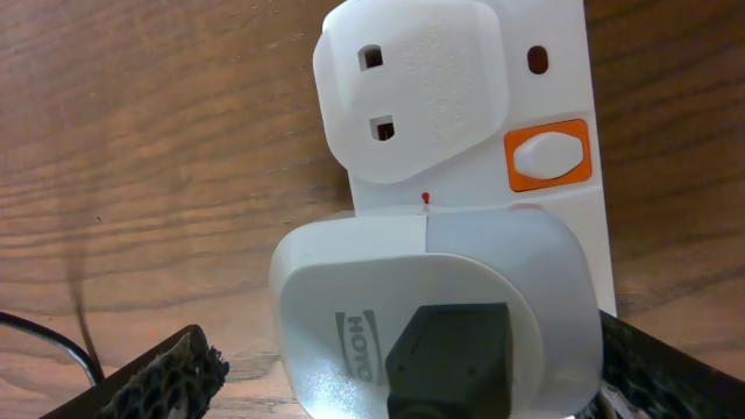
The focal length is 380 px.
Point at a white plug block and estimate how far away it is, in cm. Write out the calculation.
Location: (408, 82)
Opposite edges: (319, 100), (507, 71)
Apparent size = √((507 − 319)² + (100 − 71)²) = 190 px
Actual size ≈ 4.7 cm
Distance from the camera = focal length × actual size ÷ apparent size = 380 × 4.7 ÷ 190 = 9.4 cm
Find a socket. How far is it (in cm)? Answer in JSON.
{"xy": [565, 98], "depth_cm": 9.3}
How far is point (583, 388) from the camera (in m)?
0.071
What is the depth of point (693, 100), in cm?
10.4
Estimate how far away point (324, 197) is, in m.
0.139
